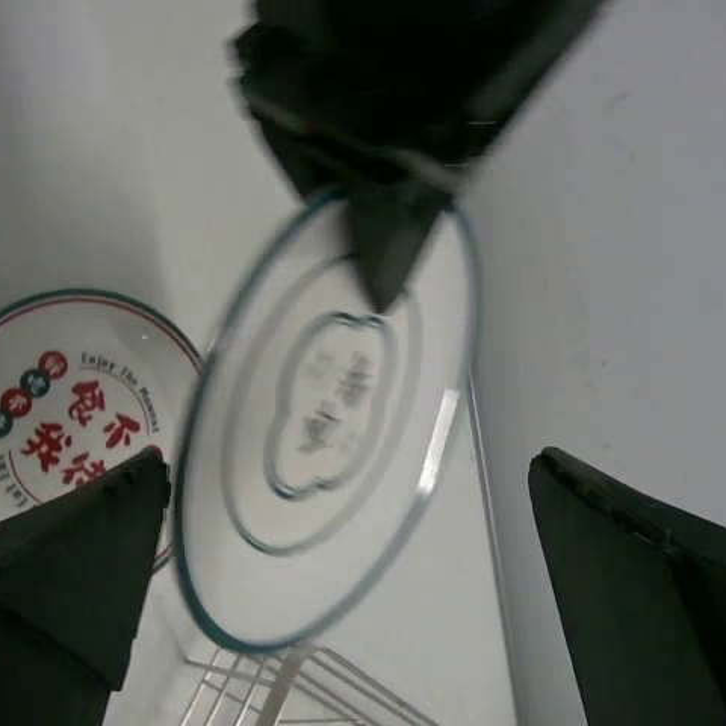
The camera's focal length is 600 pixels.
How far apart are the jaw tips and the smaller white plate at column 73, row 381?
The separation between the fingertips and the smaller white plate at column 73, row 381 measures 26.3 centimetres.

